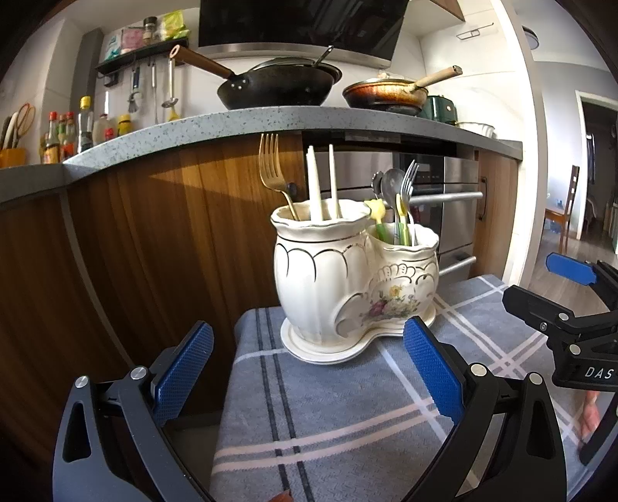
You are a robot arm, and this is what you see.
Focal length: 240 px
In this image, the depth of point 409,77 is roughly 38.4 inches.
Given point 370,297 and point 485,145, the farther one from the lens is point 485,145.
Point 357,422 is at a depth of 6.4 inches.
